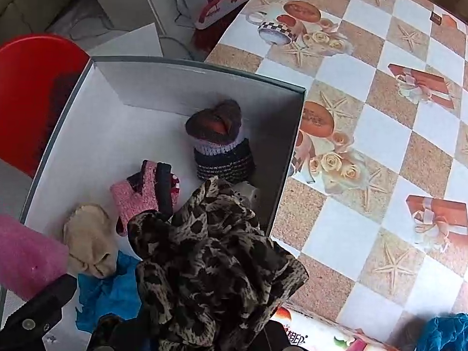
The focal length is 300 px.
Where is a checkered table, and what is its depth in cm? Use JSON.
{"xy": [393, 120], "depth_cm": 28.3}
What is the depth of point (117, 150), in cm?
33.2
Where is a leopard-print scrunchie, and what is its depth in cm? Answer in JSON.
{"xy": [212, 270], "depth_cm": 9.0}
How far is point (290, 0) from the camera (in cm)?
32.7
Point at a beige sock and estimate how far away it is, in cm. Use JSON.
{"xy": [90, 239], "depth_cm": 25.3}
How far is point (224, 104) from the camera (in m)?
0.25
